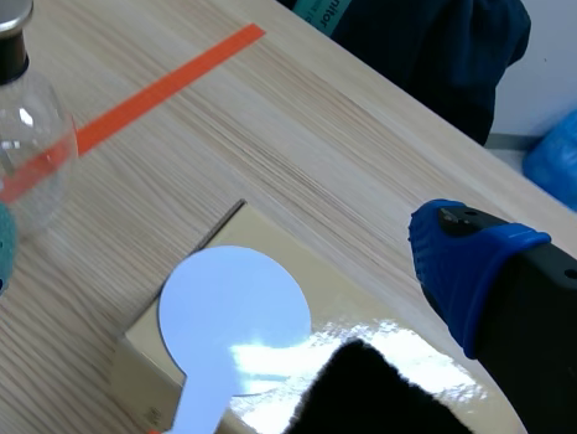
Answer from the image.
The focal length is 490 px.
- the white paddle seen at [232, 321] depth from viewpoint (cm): 21.3
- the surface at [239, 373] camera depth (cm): 20.2
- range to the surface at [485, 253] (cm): 9.2
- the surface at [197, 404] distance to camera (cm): 19.1
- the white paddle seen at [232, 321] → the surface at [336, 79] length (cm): 35.8
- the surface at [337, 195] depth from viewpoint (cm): 42.0
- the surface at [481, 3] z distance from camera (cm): 58.6
